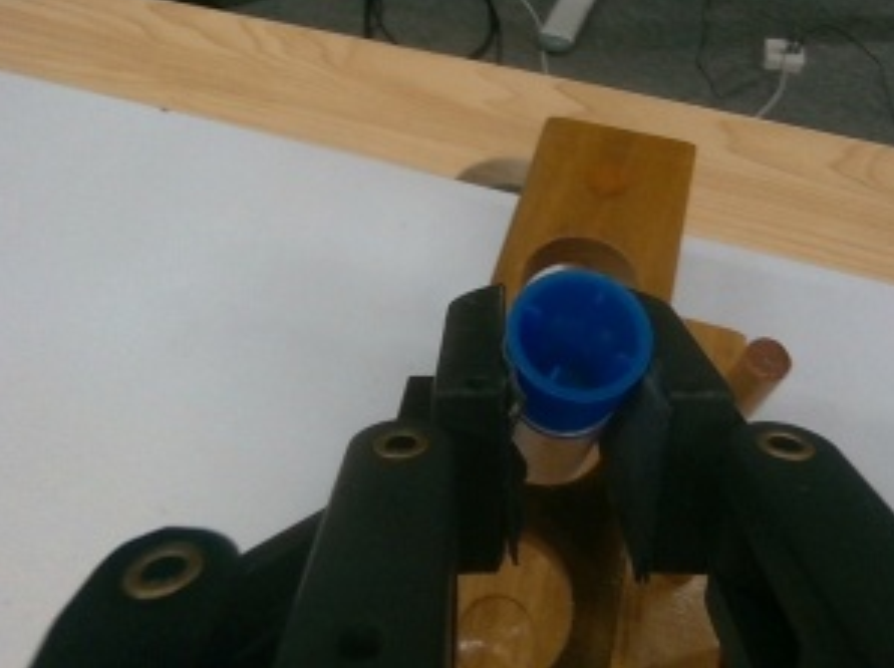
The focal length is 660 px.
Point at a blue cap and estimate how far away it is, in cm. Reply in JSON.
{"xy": [582, 338], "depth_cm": 9.5}
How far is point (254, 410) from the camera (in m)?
0.206
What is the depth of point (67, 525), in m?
0.187
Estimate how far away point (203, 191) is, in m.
0.258
